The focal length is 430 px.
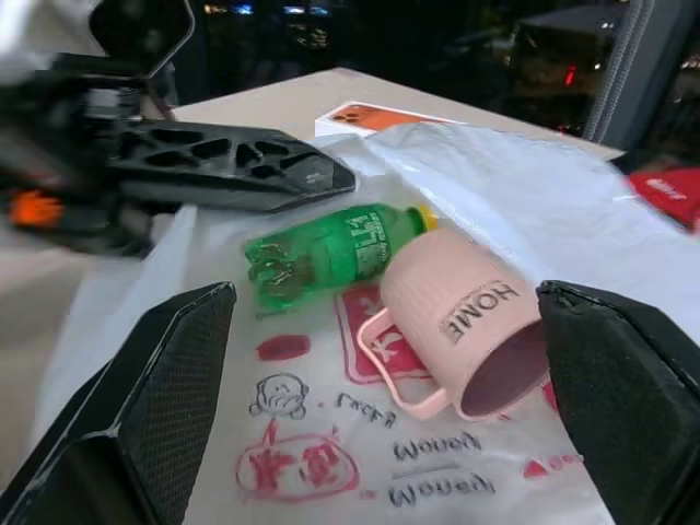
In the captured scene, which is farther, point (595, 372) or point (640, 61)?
point (640, 61)

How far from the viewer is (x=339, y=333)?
254 millimetres

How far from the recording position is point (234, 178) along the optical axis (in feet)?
0.442

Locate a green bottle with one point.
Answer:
(327,251)

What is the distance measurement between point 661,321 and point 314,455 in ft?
0.559

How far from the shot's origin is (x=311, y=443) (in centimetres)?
20.8

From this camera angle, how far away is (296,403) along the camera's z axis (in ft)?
0.732

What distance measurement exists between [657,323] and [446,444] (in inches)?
6.25

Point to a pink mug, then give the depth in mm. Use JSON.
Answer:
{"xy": [465, 317], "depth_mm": 182}

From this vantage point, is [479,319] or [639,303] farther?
[479,319]

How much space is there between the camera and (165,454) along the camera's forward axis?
6.5 centimetres

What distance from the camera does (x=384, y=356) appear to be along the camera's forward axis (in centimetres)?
23.6

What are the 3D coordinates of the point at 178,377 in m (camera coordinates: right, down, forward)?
(-0.027, 0.019, 0.070)

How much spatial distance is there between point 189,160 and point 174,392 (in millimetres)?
89

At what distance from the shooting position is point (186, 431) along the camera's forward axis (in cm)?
7.1

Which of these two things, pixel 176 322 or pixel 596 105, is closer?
pixel 176 322

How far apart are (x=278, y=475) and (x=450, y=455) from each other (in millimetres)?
81

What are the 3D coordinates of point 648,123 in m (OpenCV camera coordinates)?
(0.573, -0.264, 0.805)

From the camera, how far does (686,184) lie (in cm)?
43.4
